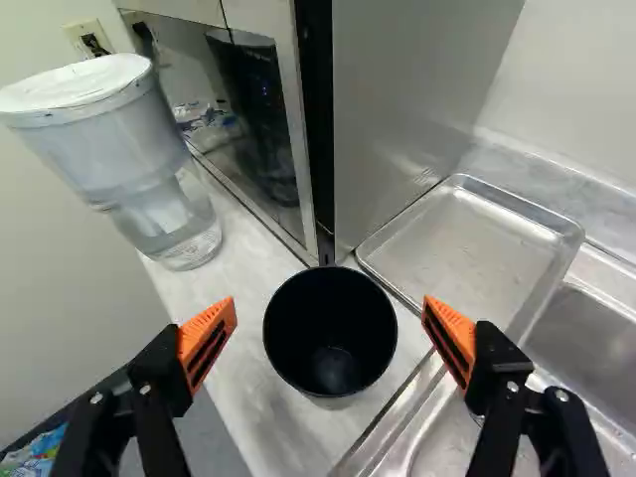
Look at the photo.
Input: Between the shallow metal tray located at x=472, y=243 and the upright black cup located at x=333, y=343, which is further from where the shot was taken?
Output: The shallow metal tray
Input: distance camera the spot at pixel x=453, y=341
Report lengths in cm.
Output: 13.3 centimetres
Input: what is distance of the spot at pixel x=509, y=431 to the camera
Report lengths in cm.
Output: 8.6 centimetres
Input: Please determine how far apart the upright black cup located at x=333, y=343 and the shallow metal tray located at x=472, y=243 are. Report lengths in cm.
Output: 29.3 centimetres
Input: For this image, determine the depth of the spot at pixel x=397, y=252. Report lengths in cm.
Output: 39.1 centimetres
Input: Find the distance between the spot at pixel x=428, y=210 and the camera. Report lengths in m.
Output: 0.450 metres
